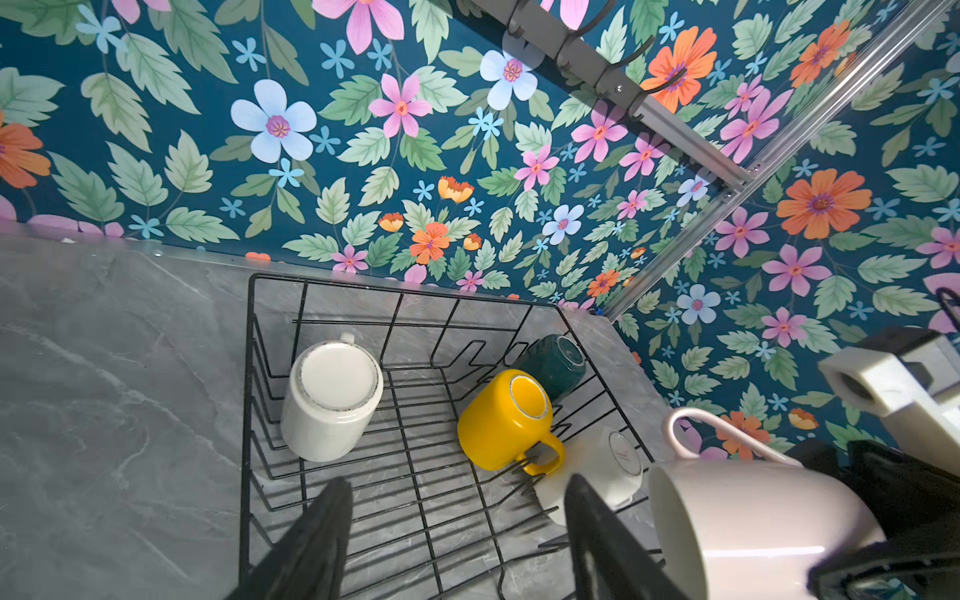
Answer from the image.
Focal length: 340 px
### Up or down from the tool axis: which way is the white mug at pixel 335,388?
To aim directly at the white mug at pixel 335,388, the end effector must shift, in its own frame, down.

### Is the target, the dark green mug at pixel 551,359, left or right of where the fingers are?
For the dark green mug at pixel 551,359, it's right.

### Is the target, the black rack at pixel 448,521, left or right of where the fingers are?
For the black rack, it's left.

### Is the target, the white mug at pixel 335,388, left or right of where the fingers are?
For the white mug at pixel 335,388, it's left.

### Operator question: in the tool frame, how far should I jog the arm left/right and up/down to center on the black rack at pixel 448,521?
To center the black rack at pixel 448,521 on the tool axis, the gripper moves 1.7 cm left and 27.6 cm down.

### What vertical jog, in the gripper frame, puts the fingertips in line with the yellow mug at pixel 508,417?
The TCP, moving up or down in the gripper's frame to center on the yellow mug at pixel 508,417, needs to go 17.5 cm down.

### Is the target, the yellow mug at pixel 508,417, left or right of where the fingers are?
For the yellow mug at pixel 508,417, it's right.

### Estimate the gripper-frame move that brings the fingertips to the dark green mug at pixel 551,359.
In gripper coordinates, the offset from the fingertips to the dark green mug at pixel 551,359 is 11.4 cm right, 17.1 cm down and 29.6 cm forward.

